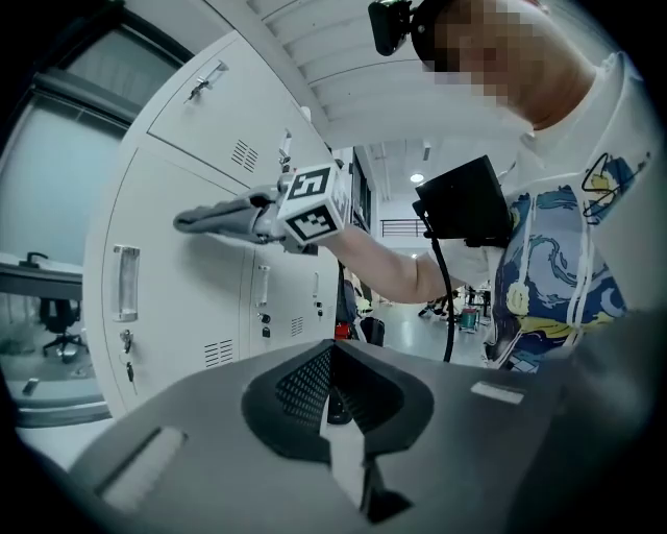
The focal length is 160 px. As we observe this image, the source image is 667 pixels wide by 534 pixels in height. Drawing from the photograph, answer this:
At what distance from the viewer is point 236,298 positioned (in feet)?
1.011

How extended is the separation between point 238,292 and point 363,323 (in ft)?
6.067

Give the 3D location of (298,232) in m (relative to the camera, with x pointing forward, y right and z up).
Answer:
(0.200, -0.045, 0.043)

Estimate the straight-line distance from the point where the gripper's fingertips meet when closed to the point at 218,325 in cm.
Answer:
29.5

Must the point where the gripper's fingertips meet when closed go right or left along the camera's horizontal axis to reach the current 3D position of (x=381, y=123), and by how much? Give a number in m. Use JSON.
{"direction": "right", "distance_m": 0.496}

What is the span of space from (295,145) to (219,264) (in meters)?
0.466

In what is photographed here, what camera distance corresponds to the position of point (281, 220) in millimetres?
177

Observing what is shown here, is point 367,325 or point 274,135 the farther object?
point 367,325

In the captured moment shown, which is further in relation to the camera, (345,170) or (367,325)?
(345,170)

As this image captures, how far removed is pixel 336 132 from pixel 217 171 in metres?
1.802

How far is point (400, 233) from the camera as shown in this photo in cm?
627.0

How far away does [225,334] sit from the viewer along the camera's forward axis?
0.913ft

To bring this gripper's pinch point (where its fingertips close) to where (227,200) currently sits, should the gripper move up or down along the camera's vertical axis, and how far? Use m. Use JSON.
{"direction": "up", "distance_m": 0.187}

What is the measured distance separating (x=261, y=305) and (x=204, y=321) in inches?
5.79

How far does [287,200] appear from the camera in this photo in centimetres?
18.0

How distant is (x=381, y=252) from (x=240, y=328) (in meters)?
0.348

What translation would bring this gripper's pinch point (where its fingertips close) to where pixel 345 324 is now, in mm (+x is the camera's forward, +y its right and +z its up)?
(1194, 96, -464)

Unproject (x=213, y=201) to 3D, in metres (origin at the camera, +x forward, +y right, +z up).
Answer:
(0.249, -0.232, 0.122)

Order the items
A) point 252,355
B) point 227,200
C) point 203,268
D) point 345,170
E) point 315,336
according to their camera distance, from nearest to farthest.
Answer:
point 203,268 → point 227,200 → point 252,355 → point 315,336 → point 345,170

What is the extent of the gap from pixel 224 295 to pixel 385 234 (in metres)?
6.815

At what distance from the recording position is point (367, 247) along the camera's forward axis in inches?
11.22

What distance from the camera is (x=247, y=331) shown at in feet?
1.088

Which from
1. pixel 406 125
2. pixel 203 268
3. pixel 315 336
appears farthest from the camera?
pixel 406 125

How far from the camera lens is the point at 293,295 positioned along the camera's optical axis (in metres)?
0.500

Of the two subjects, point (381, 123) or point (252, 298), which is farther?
point (381, 123)

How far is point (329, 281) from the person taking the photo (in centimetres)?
76.9

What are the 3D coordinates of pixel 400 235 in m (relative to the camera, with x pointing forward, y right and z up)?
(6.262, 2.828, 1.252)
